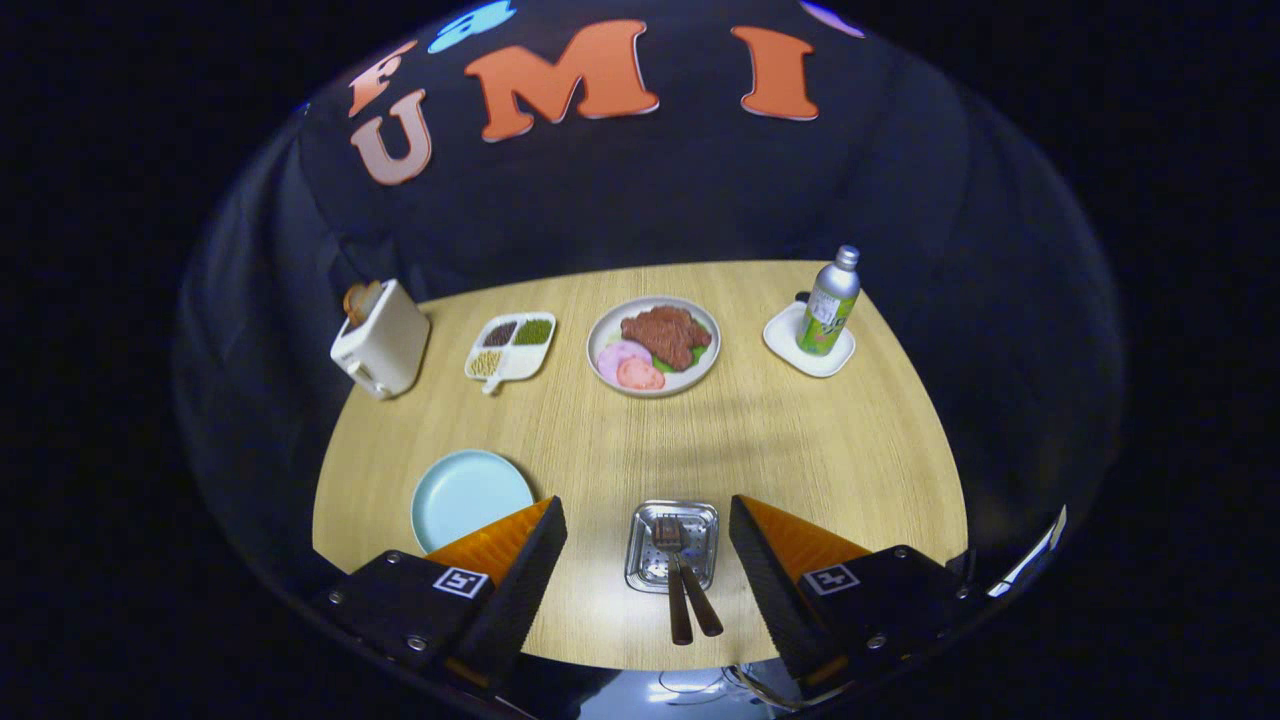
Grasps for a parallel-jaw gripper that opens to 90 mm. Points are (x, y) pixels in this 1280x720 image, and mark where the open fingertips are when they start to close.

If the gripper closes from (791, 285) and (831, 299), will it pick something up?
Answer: No

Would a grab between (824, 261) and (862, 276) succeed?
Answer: Yes

